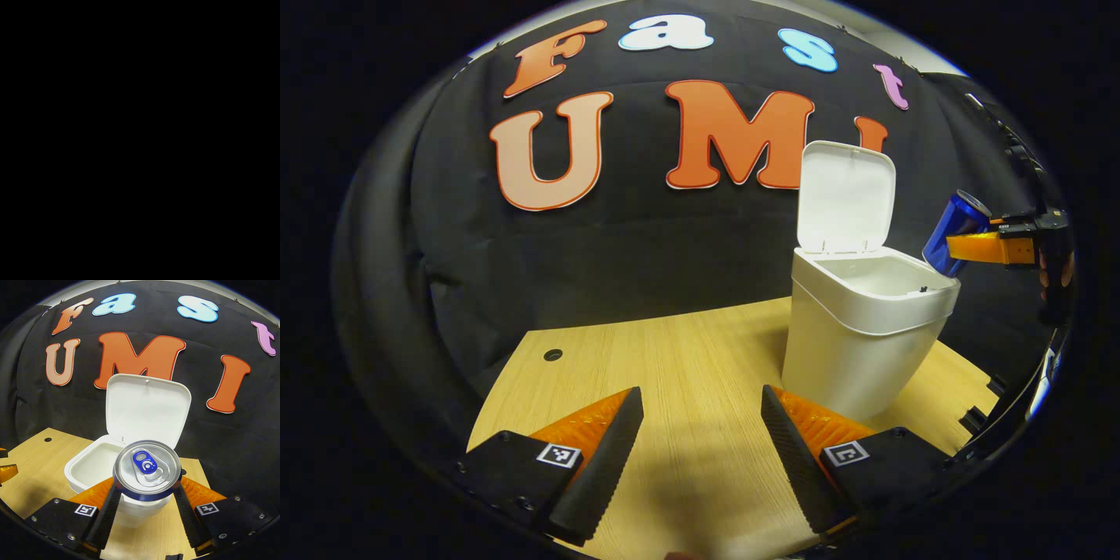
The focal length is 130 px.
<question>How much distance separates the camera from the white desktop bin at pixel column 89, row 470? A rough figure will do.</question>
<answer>27 cm</answer>
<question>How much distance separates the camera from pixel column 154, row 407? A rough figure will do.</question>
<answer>28 cm</answer>
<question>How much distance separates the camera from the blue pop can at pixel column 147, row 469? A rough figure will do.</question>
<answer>10 cm</answer>
